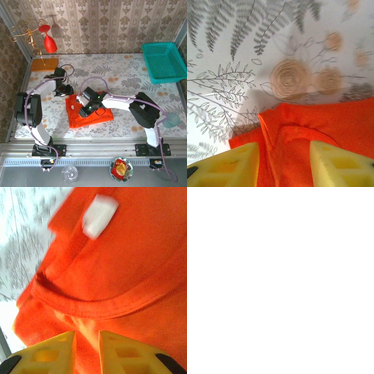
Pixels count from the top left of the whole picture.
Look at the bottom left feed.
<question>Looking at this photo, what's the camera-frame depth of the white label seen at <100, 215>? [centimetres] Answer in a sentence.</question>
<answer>The white label seen at <100, 215> lies at roughly 10.7 centimetres from the camera.</answer>
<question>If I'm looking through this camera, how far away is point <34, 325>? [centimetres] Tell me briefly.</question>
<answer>The depth of point <34, 325> is 13.9 centimetres.</answer>
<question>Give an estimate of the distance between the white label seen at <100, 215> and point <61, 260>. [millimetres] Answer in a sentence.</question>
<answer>Measured in 3D, the distance from the white label seen at <100, 215> to point <61, 260> is 46 millimetres.</answer>
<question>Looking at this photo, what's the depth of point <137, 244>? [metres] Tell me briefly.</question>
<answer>The depth of point <137, 244> is 0.109 metres.</answer>
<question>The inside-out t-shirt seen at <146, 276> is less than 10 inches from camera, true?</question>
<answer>Yes.</answer>
